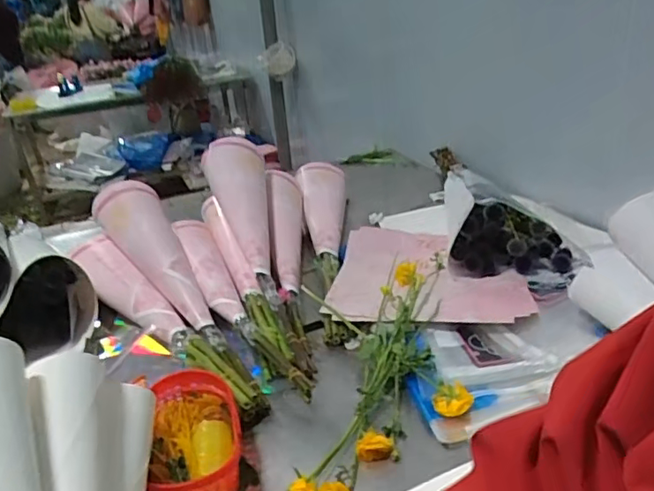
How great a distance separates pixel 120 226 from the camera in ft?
3.922

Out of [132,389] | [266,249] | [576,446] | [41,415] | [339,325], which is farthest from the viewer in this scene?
[266,249]

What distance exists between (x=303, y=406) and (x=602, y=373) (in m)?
0.619

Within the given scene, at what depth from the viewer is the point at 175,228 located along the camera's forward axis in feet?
4.197

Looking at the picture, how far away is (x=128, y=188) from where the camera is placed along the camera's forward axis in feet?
3.959

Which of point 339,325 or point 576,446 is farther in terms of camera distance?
point 339,325

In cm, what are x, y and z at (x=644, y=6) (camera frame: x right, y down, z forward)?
(56.7, -42.6, 101.5)

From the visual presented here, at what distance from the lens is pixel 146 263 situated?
1133mm

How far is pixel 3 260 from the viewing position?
991mm

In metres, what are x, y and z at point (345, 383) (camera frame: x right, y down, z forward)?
(0.031, 0.231, 0.948)

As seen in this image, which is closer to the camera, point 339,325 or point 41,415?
point 41,415

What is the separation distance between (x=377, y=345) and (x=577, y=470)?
661 millimetres

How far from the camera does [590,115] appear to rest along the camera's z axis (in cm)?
120.5

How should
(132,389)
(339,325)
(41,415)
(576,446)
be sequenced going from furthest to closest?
(339,325) → (132,389) → (41,415) → (576,446)

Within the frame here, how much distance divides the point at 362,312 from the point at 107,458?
56.7 cm

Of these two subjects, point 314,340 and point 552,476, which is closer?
point 552,476

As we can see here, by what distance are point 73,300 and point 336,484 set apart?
2.149ft

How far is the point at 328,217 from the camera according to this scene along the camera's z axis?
60.34 inches

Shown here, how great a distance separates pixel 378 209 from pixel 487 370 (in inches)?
31.03

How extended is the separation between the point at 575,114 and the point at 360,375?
28.21 inches

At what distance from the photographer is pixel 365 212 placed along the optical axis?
162.0 centimetres

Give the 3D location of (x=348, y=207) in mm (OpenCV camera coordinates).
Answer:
(60, -106, 1604)

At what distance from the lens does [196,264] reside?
1194 mm
